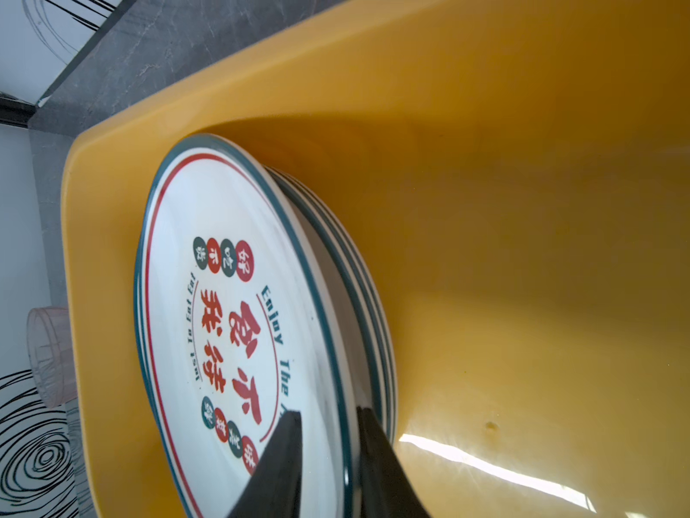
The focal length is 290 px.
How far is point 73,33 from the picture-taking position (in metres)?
0.321

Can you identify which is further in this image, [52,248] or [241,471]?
[52,248]

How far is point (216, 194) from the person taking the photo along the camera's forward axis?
13.1 centimetres

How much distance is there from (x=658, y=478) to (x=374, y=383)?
0.307ft

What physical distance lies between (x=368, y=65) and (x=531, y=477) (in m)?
0.149

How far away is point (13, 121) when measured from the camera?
43.5 cm

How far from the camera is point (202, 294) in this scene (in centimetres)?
16.1

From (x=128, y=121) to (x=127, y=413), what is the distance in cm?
19.7

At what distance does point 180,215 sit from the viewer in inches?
6.17

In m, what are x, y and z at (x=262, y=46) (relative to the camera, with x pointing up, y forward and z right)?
(0.056, 0.079, -0.023)

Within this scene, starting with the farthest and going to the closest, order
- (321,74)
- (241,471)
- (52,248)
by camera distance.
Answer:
1. (52,248)
2. (241,471)
3. (321,74)

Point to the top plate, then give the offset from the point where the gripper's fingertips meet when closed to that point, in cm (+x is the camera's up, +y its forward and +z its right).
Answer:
[233,314], offset (2.3, 5.3, -5.0)

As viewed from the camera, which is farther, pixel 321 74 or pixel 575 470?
pixel 575 470

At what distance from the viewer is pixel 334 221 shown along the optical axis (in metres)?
0.117

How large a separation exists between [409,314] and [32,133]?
612mm

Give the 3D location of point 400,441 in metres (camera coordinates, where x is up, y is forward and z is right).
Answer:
(-0.084, 0.145, 0.027)

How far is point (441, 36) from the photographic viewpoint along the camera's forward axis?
6.6 cm

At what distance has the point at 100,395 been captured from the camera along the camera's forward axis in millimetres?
193
